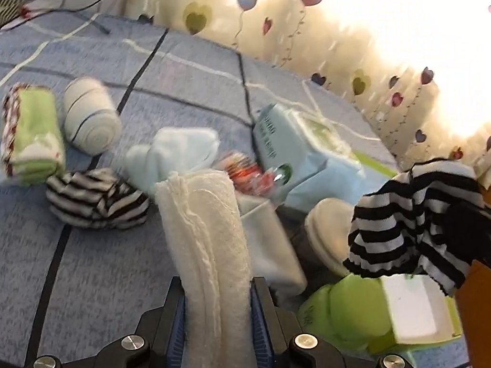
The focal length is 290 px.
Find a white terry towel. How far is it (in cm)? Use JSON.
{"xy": [197, 204], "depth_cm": 12.3}
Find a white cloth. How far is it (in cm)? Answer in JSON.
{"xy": [181, 150], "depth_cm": 21.7}
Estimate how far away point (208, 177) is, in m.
0.130
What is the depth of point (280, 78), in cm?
56.3
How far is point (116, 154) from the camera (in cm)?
25.5
